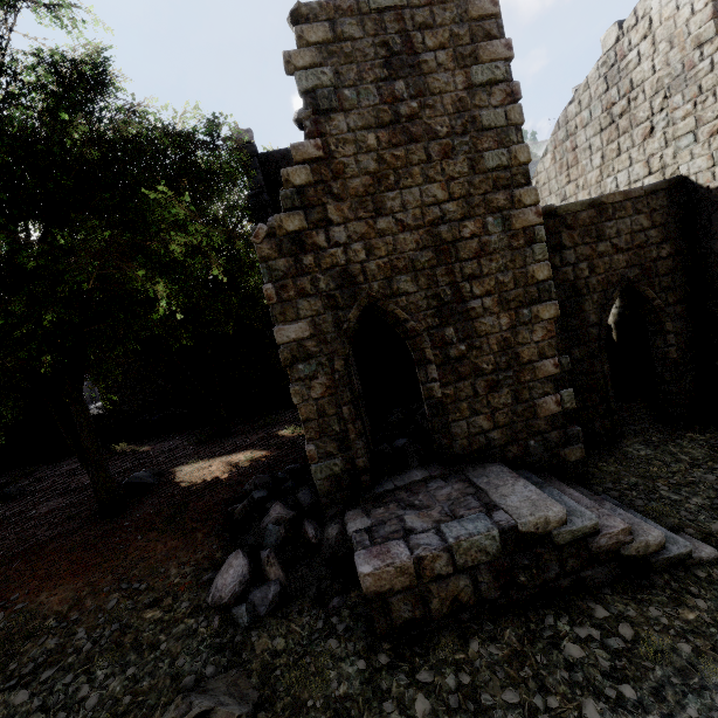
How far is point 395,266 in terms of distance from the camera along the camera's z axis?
771 centimetres

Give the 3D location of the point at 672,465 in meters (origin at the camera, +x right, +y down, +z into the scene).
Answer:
(7.33, 2.50, 8.82)

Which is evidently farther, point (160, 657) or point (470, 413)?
point (470, 413)

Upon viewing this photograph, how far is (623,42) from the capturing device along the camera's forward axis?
10.5 metres

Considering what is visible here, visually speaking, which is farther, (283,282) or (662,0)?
(662,0)

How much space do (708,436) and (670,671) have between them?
7.03 m

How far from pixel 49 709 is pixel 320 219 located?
354 inches

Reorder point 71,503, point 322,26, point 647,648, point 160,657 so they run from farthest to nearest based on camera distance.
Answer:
1. point 71,503
2. point 322,26
3. point 160,657
4. point 647,648

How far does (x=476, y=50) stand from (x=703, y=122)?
594 cm

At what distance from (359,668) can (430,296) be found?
21.3ft

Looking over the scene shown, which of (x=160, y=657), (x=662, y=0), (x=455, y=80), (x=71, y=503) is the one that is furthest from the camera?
(x=71, y=503)

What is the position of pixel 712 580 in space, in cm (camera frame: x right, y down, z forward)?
(573, 359, 613)

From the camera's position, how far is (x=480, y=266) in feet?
26.2

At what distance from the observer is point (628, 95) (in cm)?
1078

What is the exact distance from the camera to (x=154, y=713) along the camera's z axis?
524 cm

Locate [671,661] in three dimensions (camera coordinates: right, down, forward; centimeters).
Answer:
(424, 409, 511)

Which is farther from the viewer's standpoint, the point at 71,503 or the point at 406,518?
the point at 71,503

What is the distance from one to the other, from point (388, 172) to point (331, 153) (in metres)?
1.19

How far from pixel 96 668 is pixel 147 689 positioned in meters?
1.11

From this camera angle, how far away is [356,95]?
7337 mm

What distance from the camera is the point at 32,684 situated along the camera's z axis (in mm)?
5799

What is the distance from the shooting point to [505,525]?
5.99 meters

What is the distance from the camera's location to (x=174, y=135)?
798 cm
